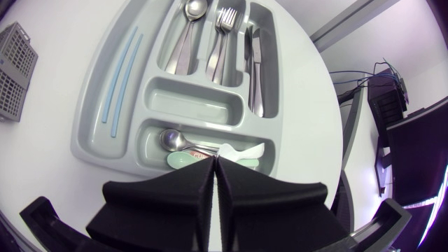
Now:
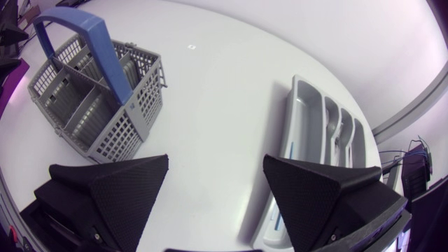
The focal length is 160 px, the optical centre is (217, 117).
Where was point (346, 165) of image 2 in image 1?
[239, 52]
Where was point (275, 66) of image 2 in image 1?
out of view
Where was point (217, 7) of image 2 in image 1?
out of view
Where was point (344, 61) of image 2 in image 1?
out of view
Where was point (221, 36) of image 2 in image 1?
out of view
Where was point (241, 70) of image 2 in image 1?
out of view
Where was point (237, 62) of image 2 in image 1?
out of view
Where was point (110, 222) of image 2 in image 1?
on the gripper
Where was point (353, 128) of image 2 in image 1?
[246, 10]
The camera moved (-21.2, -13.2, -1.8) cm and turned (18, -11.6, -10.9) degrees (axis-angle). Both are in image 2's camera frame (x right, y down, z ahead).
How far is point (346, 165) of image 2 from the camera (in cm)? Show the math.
In image 1: (239, 52)
Lens distortion: too large to triangulate
Depth by eye ≈ 28.1 cm
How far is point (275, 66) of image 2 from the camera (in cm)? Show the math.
In image 1: out of view, so can't triangulate
Depth by eye ≈ 41.7 cm
